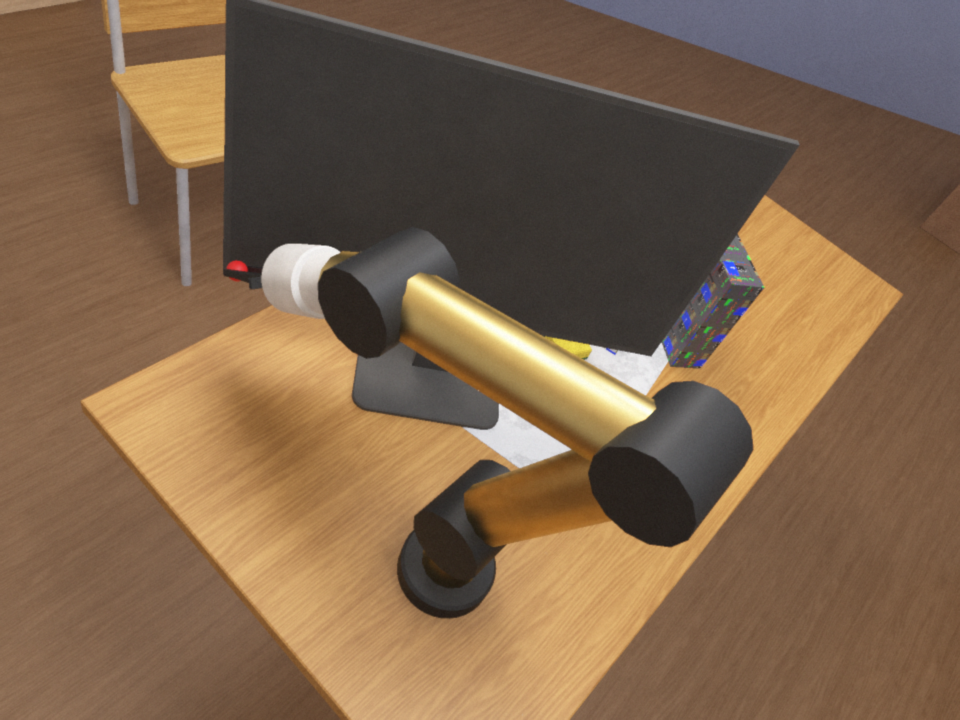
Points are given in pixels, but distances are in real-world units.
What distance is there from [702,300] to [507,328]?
2.181 feet

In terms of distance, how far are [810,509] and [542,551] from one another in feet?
5.352

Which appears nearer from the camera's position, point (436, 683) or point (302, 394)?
point (436, 683)

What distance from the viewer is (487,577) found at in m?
0.930

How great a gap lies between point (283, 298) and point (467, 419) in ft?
1.287

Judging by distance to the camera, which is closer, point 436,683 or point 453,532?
point 453,532

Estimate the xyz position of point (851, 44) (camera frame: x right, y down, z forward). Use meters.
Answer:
(2.042, -1.734, 4.133)

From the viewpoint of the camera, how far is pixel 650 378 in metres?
1.269

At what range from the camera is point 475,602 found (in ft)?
2.980

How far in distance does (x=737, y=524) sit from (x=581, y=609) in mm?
1403

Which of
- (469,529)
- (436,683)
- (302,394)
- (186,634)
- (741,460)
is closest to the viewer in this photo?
(741,460)

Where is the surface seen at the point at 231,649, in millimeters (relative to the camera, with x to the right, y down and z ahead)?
(-542, 632, 1640)

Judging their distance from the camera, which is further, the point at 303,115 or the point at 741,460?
the point at 303,115

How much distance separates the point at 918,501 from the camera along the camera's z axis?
97.47 inches

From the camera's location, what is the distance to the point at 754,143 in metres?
0.818

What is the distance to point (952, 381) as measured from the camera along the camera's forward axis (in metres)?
2.930

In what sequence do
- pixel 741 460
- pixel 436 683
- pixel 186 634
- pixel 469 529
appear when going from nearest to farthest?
pixel 741 460, pixel 469 529, pixel 436 683, pixel 186 634

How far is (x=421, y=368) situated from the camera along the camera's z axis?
1.138 meters

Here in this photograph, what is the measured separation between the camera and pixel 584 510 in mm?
650

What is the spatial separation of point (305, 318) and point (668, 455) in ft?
2.435

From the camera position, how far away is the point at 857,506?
7.841 ft

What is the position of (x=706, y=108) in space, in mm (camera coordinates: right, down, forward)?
(1145, -1271, 3799)

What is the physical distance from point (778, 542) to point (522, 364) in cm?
188.1
